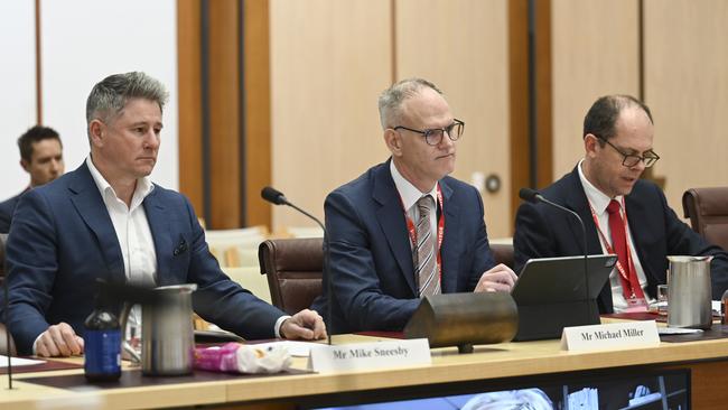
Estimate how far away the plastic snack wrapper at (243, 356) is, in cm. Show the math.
Edges: (194, 358), (291, 359)
Real span across the line of sight ≈ 20.2 cm
Span in the image = √((291 - 194)² + (359 - 358)²) = 97 px
Focal length ≈ 2460 px
Depth = focal length · real span / span in the image = 2460 · 20.2 / 97 = 512.3 cm
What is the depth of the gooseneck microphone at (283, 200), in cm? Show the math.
Edges: (260, 190), (331, 341)
Real span across the line of sight ≈ 41.0 cm
Span in the image = √((331 - 260)² + (341 - 190)²) = 167 px
Depth = focal length · real span / span in the image = 2460 · 41.0 / 167 = 604.0 cm
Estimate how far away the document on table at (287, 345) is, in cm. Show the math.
Edges: (254, 343), (323, 345)
Real span across the line of sight ≈ 17.0 cm
Span in the image = √((323 - 254)² + (345 - 343)²) = 69 px
Depth = focal length · real span / span in the image = 2460 · 17.0 / 69 = 606.1 cm
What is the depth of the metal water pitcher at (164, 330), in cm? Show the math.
Edges: (168, 285), (166, 376)
Real span across the line of sight ≈ 18.5 cm
Span in the image = √((168 - 166)² + (376 - 285)²) = 91 px
Depth = focal length · real span / span in the image = 2460 · 18.5 / 91 = 500.1 cm
